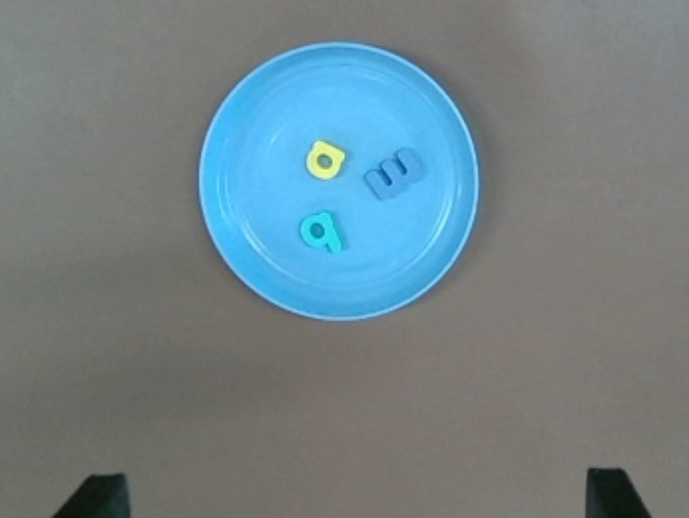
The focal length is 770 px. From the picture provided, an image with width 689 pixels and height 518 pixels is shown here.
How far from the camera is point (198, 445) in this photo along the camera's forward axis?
2.053ft

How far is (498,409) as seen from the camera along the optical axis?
59.9cm

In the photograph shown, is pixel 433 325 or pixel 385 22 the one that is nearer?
pixel 385 22

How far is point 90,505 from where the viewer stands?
0.469ft

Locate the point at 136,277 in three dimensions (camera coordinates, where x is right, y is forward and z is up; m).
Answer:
(-0.156, 0.601, -0.013)

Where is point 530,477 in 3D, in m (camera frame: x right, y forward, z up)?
(0.146, 0.609, -0.170)

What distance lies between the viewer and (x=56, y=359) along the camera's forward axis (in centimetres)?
62.0

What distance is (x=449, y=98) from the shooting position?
20.75 inches

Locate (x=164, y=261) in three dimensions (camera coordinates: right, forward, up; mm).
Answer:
(-134, 596, -1)

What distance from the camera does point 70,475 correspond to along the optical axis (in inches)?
25.22

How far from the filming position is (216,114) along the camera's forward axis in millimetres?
568

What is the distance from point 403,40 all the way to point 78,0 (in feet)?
0.774

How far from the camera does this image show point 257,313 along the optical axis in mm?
599

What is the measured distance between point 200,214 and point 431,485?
10.86 inches

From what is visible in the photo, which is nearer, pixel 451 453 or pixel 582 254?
pixel 582 254

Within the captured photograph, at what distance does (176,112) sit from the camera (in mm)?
571

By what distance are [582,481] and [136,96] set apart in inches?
17.68

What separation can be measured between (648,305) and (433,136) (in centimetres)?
20.8

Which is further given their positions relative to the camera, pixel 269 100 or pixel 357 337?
pixel 357 337

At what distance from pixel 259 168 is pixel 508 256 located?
19.5 cm

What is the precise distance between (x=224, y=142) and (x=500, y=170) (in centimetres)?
20.1
